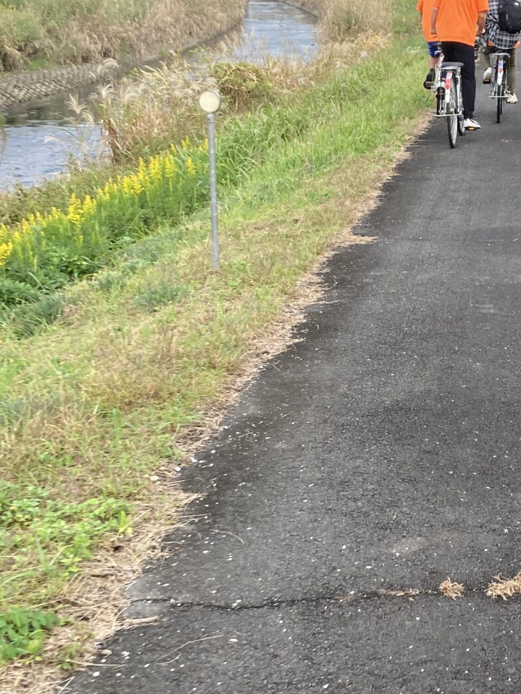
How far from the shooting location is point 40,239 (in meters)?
11.3

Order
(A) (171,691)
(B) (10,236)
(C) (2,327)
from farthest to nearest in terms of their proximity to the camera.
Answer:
(B) (10,236) → (C) (2,327) → (A) (171,691)

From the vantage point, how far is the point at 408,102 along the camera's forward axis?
16978 millimetres

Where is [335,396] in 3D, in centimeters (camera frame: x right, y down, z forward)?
(42, 28, 602)

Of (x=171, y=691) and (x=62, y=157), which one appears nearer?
(x=171, y=691)

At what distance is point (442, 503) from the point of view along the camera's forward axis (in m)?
4.67

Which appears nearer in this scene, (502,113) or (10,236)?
(10,236)

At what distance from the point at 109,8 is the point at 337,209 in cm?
3530

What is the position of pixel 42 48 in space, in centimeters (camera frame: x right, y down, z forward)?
(-705, -981, 3705)

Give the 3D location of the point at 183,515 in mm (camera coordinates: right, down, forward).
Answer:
(-327, 731, 4748)

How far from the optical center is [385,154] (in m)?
13.3

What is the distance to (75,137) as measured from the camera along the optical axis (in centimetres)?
2105

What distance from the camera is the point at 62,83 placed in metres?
34.7

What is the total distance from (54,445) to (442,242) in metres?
5.08

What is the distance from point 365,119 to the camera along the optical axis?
1517cm

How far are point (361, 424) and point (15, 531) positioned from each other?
193cm

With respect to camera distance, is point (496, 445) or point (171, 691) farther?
point (496, 445)

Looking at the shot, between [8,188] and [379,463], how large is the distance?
13493 mm

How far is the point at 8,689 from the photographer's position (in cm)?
362

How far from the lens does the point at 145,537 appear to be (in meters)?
4.55

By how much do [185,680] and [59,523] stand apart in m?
1.13

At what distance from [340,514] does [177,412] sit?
1.34 metres

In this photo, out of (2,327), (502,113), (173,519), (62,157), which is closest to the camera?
(173,519)
